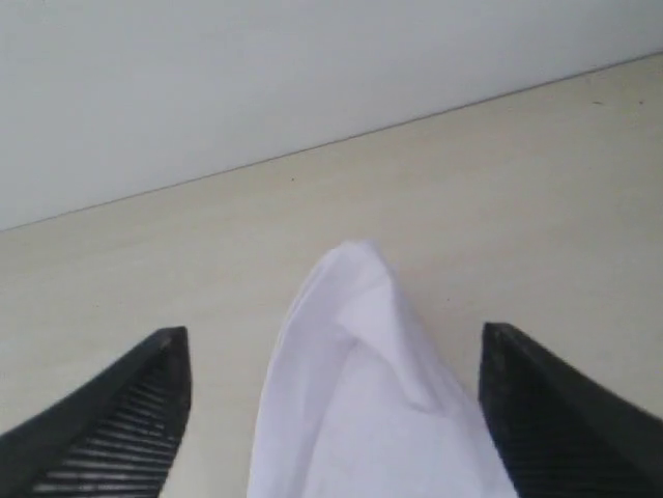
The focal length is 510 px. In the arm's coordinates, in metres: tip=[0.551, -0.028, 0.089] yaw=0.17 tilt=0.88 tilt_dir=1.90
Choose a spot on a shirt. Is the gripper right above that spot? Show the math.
Shirt: pixel (364, 394)
Where the gripper would land: (384, 433)
Error right in the image: about -0.008 m
Error up in the image: about 0.017 m
Image right, in the arm's axes = (cos(yaw), sin(yaw)) = (cos(0.17), sin(0.17)) = (0.986, 0.169)
Image up, in the arm's axes = (-sin(yaw), cos(yaw)) = (-0.169, 0.986)
Move = error right * image right + error up * image up = -0.008 * (0.986, 0.169) + 0.017 * (-0.169, 0.986) = (-0.011, 0.015) m
Target = tip + move = (0.551, -0.028) + (-0.011, 0.015) = (0.540, -0.013) m
Distance to move = sqrt((-0.011)^2 + 0.015^2) = 0.019 m
Lined up (within 0.02 m)? 0.019 < 0.02, so yes
